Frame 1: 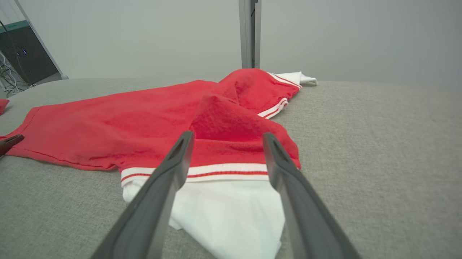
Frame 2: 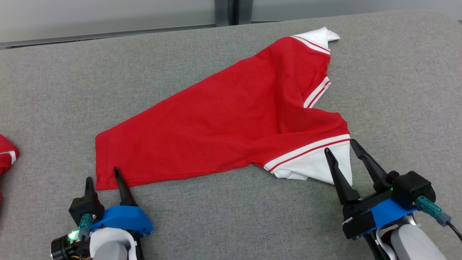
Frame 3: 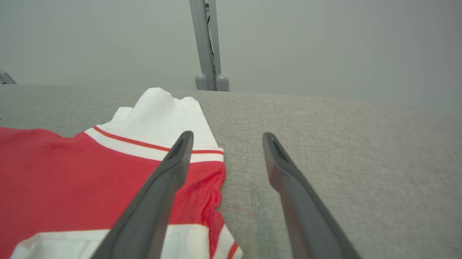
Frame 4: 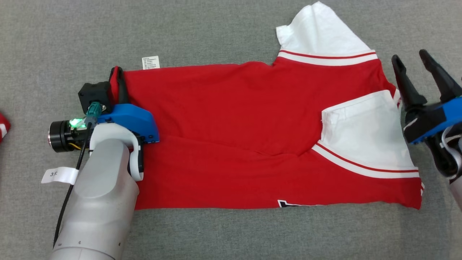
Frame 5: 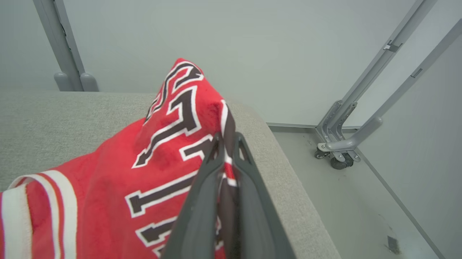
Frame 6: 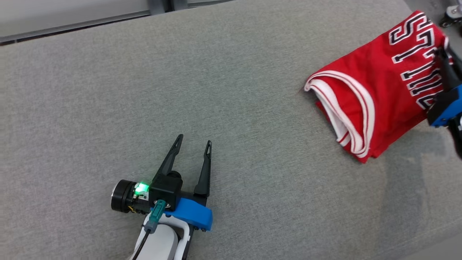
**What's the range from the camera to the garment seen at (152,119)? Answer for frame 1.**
about 0.227 meters

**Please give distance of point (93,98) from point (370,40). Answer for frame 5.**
about 0.846 meters

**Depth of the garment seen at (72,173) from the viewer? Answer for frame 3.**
about 0.150 meters

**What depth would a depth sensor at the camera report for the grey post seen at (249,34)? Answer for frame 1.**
about 0.575 meters

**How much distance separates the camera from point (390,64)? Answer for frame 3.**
about 0.425 meters

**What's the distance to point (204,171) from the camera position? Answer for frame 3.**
about 0.146 meters

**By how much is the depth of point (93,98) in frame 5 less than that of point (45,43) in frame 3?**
0.290 meters

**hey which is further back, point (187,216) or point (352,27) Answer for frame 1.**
point (352,27)

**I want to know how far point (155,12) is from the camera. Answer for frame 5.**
about 0.454 meters

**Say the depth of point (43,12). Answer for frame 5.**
about 0.395 meters

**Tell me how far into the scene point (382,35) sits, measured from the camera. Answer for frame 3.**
about 0.391 meters

